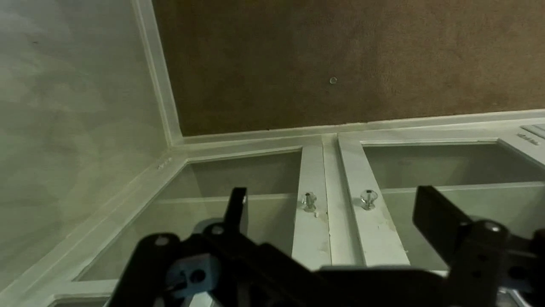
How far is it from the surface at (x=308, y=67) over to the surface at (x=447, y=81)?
0.430 m
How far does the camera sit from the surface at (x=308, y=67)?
1.003 m
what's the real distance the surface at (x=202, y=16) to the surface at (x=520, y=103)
1.026 m
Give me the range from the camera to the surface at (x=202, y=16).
0.982 m
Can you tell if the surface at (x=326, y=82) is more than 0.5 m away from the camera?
Yes
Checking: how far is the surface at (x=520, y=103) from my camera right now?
0.971 m
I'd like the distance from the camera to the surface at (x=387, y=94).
1.005 m
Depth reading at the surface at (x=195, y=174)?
1.038 m
